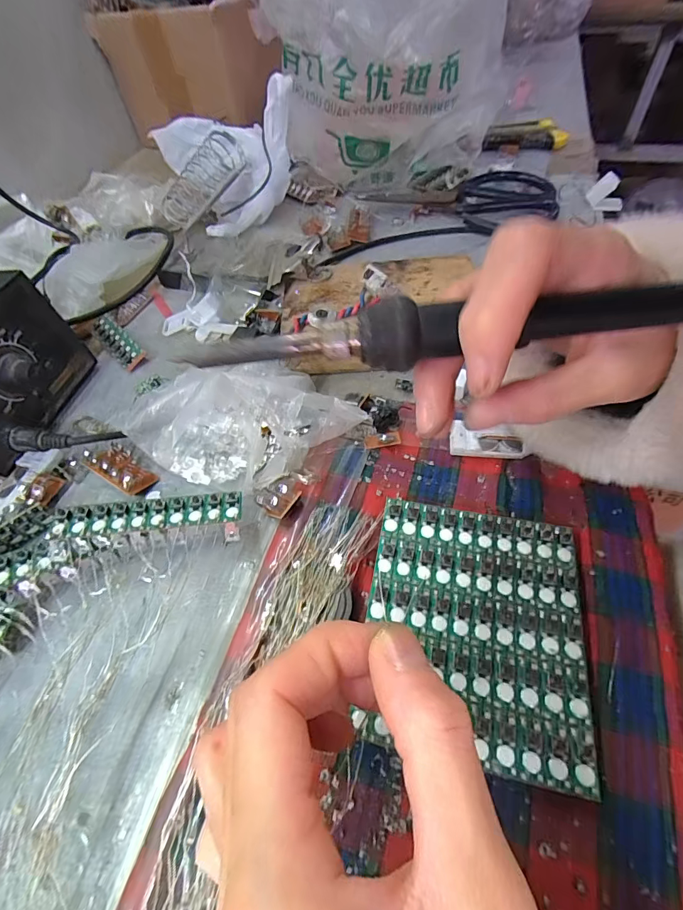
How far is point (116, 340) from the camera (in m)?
0.344
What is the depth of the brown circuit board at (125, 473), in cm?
26.7
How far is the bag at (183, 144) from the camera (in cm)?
42.6
